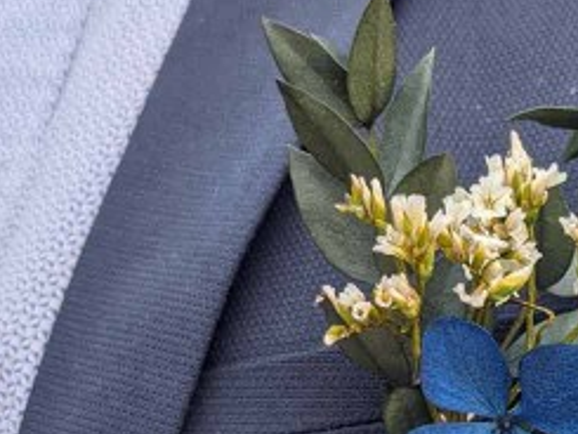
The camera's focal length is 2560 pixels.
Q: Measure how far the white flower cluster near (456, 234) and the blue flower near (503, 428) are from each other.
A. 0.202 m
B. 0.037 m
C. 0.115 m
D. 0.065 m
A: B
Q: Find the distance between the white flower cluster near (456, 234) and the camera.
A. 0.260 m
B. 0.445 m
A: B
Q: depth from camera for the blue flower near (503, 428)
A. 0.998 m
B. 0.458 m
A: B
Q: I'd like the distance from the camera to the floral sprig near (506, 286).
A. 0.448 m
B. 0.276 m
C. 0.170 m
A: A
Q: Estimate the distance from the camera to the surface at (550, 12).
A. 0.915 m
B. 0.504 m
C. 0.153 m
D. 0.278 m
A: B
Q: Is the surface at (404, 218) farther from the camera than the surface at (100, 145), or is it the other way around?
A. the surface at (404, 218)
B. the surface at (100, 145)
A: B
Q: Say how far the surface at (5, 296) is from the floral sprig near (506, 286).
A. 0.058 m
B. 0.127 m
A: B
